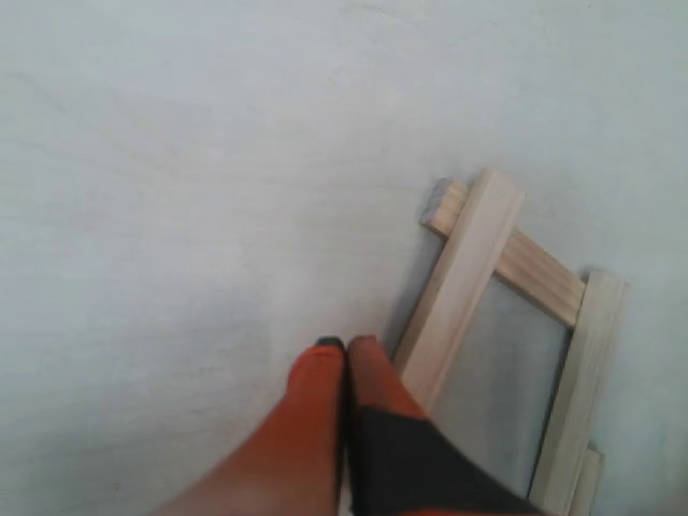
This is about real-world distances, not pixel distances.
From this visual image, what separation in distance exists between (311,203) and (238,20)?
0.053m

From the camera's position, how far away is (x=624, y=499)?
0.795 feet

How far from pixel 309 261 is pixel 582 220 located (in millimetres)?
129

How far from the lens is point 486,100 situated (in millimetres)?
191

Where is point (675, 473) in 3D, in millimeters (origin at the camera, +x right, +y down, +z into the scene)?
(166, 119, 266)

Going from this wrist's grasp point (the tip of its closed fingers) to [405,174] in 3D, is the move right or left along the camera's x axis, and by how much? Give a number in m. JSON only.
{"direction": "right", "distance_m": 0.019}

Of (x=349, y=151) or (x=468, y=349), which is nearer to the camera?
(x=349, y=151)

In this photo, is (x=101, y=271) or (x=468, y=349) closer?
(x=101, y=271)

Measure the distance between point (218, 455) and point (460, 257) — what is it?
9.2cm

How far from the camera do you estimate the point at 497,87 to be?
0.194 meters

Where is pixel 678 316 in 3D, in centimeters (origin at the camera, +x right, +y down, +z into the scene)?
(16.5, 4.0, 26.3)

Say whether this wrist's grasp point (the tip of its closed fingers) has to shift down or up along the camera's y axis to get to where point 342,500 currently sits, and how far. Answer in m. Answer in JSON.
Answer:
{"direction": "down", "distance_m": 0.047}

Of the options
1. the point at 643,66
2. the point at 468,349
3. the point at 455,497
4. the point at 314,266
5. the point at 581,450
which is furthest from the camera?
the point at 643,66

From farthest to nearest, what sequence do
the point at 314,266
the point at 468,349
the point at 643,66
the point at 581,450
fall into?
the point at 643,66 > the point at 581,450 > the point at 468,349 > the point at 314,266

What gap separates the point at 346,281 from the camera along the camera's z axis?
16.1cm

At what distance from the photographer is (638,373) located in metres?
0.245

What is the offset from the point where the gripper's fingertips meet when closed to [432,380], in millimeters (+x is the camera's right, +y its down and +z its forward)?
(27, 14, 47)

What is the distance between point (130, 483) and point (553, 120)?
18.9 centimetres

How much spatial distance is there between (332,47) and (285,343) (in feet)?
0.287

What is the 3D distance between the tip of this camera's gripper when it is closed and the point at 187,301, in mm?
46

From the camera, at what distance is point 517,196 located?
182mm

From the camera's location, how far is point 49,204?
119 millimetres

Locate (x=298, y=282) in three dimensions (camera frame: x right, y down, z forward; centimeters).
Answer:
(-1.3, 1.4, 15.2)

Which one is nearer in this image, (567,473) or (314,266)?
(314,266)

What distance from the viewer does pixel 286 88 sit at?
149 mm

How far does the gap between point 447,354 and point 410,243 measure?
0.037m

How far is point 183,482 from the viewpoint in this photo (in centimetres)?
13.7
